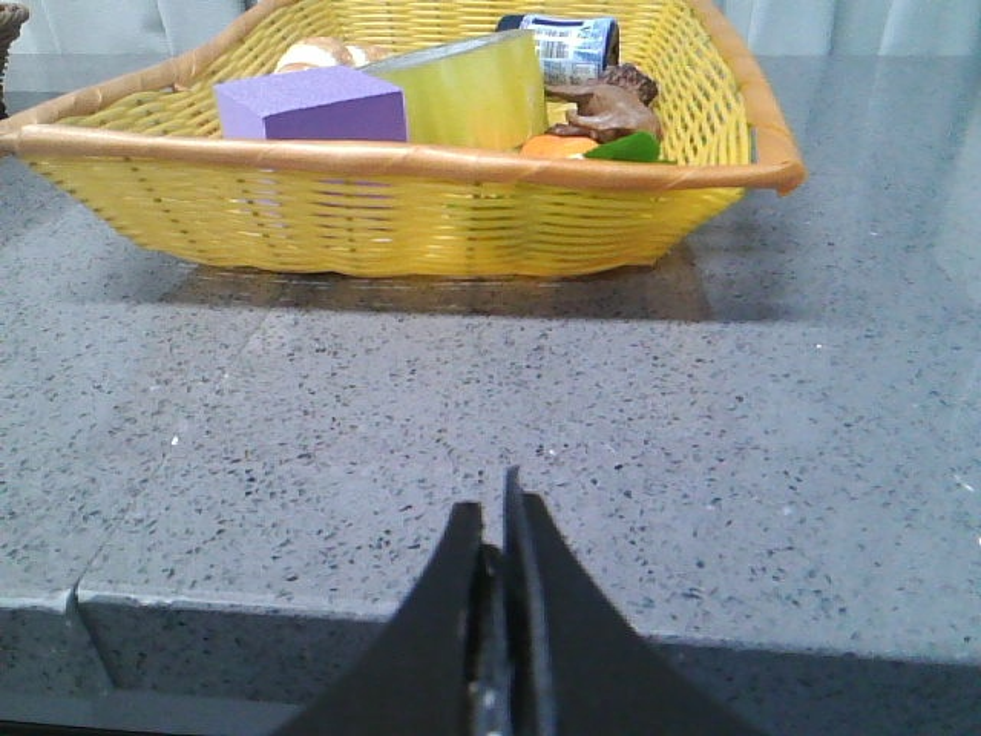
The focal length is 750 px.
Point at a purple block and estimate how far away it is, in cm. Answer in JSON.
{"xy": [308, 108], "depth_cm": 29.3}
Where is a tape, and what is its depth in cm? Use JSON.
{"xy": [468, 92], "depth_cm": 36.5}
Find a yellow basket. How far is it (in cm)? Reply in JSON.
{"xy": [400, 215], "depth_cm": 27.8}
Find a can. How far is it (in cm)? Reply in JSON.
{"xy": [567, 43], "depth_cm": 49.2}
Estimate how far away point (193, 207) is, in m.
0.284
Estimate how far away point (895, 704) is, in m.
0.175
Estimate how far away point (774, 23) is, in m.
0.678
